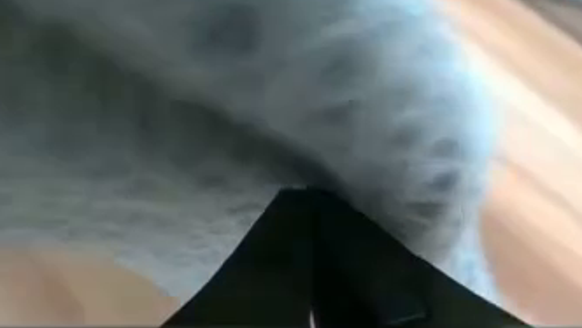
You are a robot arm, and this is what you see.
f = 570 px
Q: How far from the camera would you say point 312,97 is, in centimeters?
A: 8.9
Q: What's the z-distance of point 484,27 from the camera, in centimeters?
A: 26.9
Q: Between point 484,27 and point 521,142, what's the distance, in centimeters?
A: 5.9
